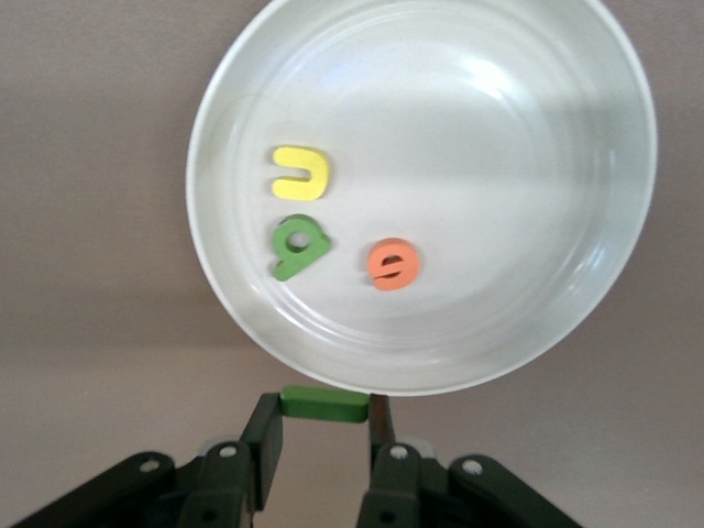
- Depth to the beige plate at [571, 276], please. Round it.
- around 0.21 meters
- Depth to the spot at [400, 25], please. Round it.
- around 0.17 meters
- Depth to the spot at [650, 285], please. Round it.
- around 0.23 meters
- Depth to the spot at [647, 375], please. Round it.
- around 0.26 meters
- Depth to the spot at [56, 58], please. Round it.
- around 0.18 meters
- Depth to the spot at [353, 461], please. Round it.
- around 0.28 meters
